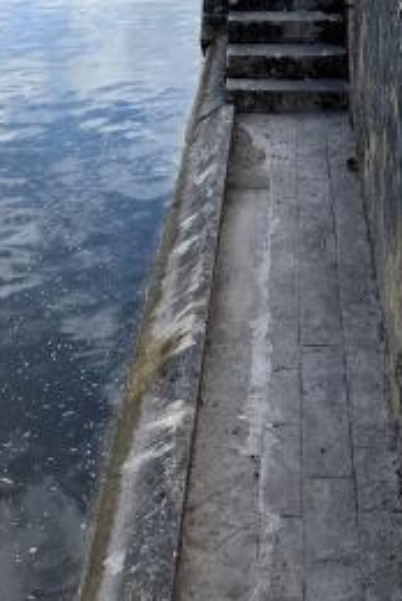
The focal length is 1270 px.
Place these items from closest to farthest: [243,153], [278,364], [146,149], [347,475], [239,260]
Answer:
[347,475], [278,364], [239,260], [243,153], [146,149]

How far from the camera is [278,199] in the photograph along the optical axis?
27.0ft

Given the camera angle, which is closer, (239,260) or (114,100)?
(239,260)

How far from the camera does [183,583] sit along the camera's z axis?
463cm

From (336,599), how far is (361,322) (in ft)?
7.28

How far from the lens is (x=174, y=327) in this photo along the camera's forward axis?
6670 millimetres

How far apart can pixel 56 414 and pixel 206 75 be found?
4712mm

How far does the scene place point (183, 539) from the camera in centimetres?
487

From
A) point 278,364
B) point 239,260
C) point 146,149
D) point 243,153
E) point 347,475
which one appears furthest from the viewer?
point 146,149

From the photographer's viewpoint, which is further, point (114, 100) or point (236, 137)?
point (114, 100)

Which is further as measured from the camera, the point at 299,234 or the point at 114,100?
the point at 114,100

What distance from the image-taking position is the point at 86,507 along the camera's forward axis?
6529 millimetres

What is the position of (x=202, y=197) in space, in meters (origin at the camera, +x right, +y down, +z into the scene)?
(0.01, -0.69, 8.49)

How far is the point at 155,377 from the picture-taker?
6.16m

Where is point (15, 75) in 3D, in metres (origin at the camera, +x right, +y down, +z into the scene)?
(-2.01, -2.43, 13.81)

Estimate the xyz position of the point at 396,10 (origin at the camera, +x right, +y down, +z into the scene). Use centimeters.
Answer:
(94, -140, 612)

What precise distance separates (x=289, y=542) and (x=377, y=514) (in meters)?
0.37

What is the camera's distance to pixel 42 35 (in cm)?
1528

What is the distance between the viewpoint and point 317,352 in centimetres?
617

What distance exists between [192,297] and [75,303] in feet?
6.78

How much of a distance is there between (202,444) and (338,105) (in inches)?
194

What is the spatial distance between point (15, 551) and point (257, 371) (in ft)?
4.86

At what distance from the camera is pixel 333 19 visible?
10096 millimetres
